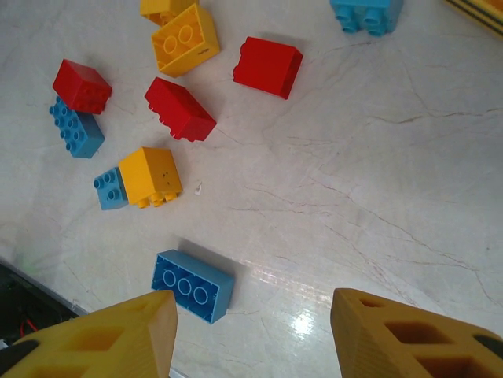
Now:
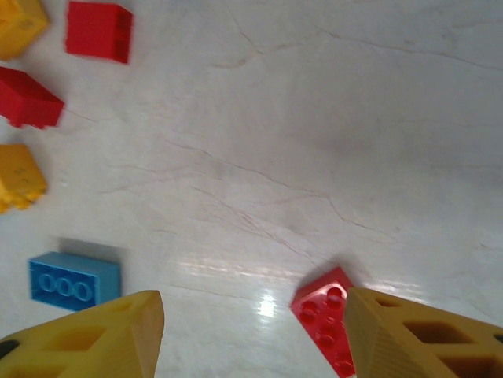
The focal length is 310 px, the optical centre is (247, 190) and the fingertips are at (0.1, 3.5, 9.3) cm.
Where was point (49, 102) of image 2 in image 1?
[205, 120]
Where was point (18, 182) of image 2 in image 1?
[163, 184]
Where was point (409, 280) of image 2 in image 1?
out of view
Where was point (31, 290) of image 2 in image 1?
[153, 280]
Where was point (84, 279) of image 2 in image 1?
[203, 284]
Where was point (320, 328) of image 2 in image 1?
out of view
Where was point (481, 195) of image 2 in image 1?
out of view
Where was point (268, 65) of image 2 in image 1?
[437, 129]
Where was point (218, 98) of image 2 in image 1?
[374, 149]
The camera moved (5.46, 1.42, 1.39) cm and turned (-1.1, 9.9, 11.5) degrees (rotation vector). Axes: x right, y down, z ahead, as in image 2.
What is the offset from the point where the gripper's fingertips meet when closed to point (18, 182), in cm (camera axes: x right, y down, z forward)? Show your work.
Match in image 1: (163, 184)
Lens distortion: small
With the camera's turn undone = (163, 184) rotated by (1.1, -9.9, -11.5) degrees = (102, 201)
Parallax in x = 102 - 18 = 84 px
Pixels from centre = 102 - 247 = -145 px
Depth = (focal length · move right - pixels from centre · move ahead) / parallax = (310 · 5.46 - (-145) · 1.39) / 84 = (1692.6 - (-201.55)) / 84 = 1894.15 / 84 = 22.5 cm
Right of the camera ≈ -16.9 cm
Down from the camera ≈ -0.6 cm
Offset = (right, down, depth) - fingertips = (-16.9, -0.6, 22.5) - (0.1, 3.5, 9.3) = (-17.0, -4.1, 13.2) cm
Between the fingers? no
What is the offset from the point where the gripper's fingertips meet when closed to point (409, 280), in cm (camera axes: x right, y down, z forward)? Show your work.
Match in image 1: out of view, so can't triangulate
Depth by eye ≈ 16.3 cm
Right of the camera = (x - centre x) · depth / focal length = (409 - 247) · 16.3 / 310 = 8.5 cm
Down from the camera = (y - centre y) · depth / focal length = (280 - 190) · 16.3 / 310 = 4.7 cm
Offset = (right, down, depth) - fingertips = (8.5, 4.7, 16.3) - (0.1, 3.5, 9.3) = (8.4, 1.2, 7.0) cm
Between the fingers? no
